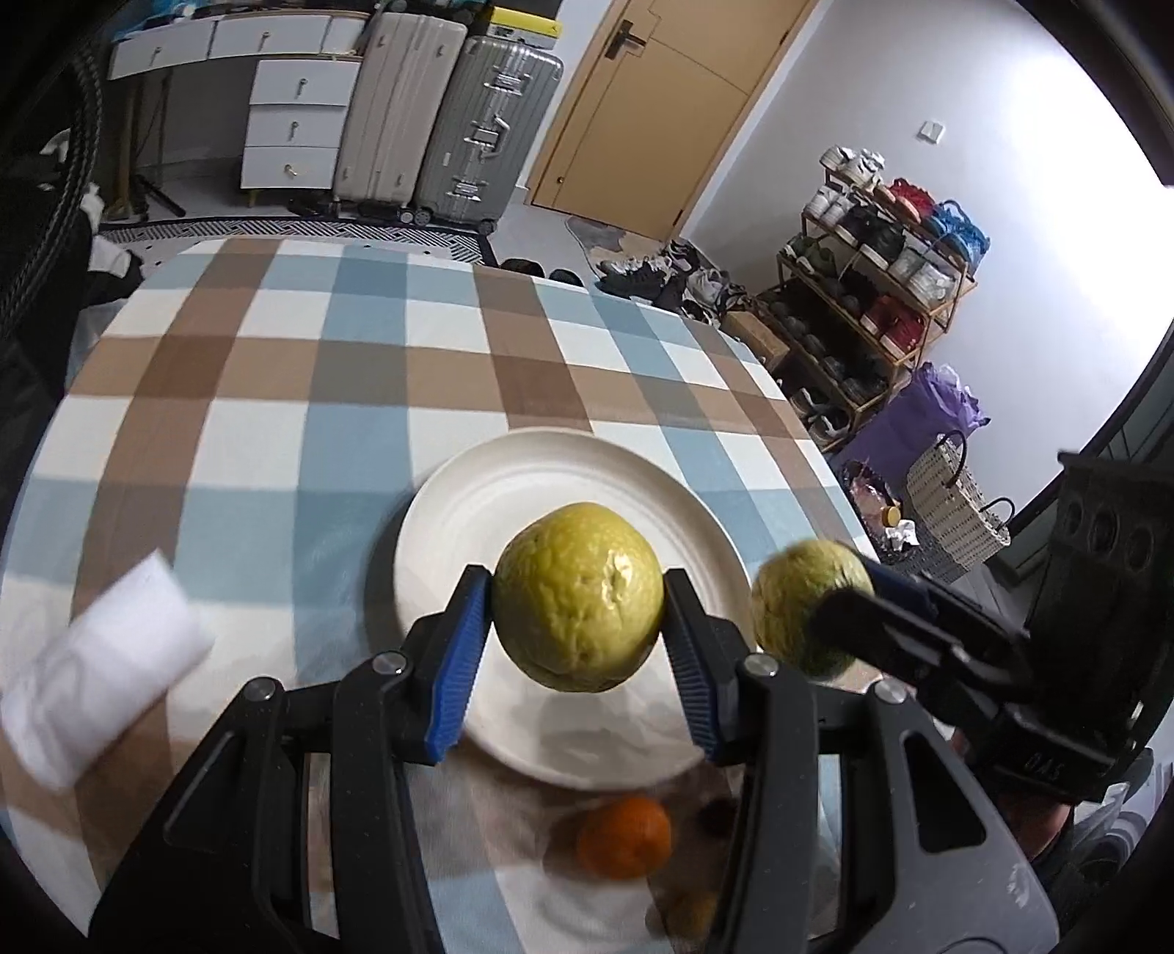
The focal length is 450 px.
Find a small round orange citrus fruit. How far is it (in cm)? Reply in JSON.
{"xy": [624, 837], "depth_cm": 12.6}
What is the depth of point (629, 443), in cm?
33.2
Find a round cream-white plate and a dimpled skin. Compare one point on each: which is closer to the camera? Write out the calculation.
Round cream-white plate: pixel (470, 514), depth ≈ 22.8 cm
Dimpled skin: pixel (578, 595), depth ≈ 9.9 cm
Compare the depths: 9.9 < 22.8
Closer: dimpled skin
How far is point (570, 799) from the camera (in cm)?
16.0
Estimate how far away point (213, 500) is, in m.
0.176
